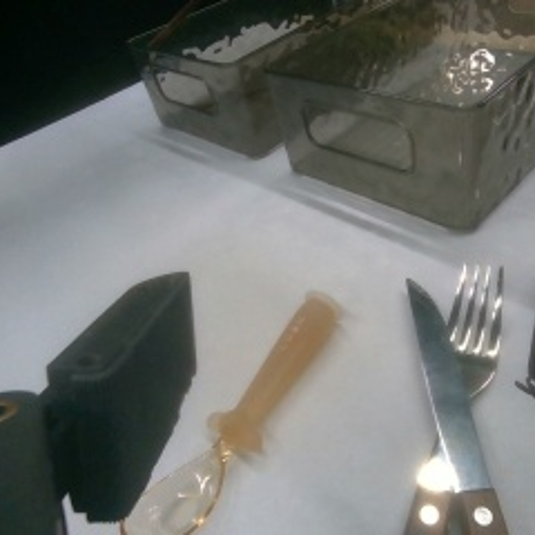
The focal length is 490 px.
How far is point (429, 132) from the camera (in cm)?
24.4
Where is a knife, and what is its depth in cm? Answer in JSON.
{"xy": [455, 495], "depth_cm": 16.5}
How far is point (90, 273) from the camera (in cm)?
31.3
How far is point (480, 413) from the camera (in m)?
0.20
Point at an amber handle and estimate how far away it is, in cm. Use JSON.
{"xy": [237, 424], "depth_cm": 20.3}
